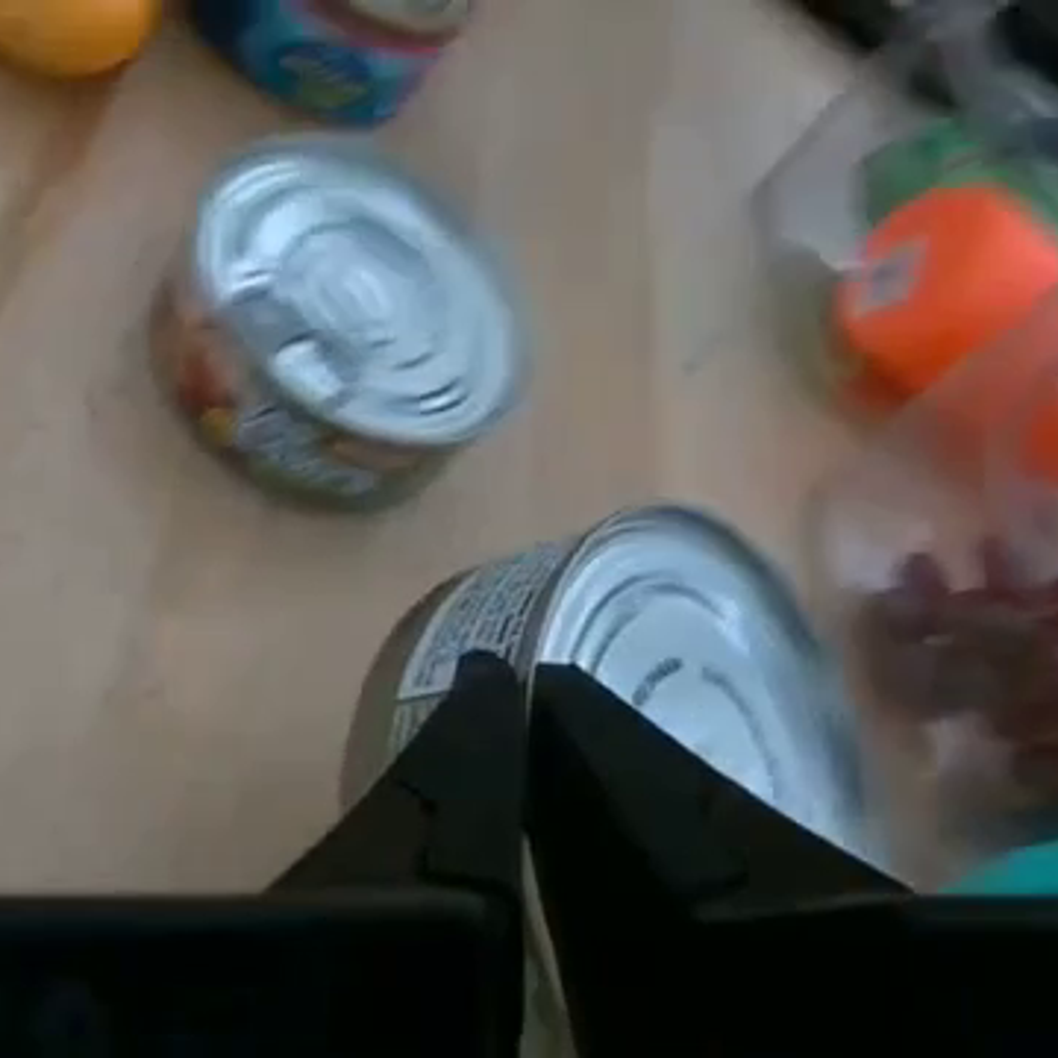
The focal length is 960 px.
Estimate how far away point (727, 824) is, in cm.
6.7
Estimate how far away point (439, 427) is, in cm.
20.8
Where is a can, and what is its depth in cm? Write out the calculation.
Position in the image: (339, 348)
Edges: (196, 224), (472, 439)
Size in pixels = √((472 − 196)² + (439 − 224)²) = 350 px
Real size ≈ 7.4 cm
Depth = focal length × real size / size in pixels = 960 × 7.4 / 350 = 20.3 cm
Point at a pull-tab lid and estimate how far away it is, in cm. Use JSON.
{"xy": [677, 621], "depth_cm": 13.5}
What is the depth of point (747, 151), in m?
0.45
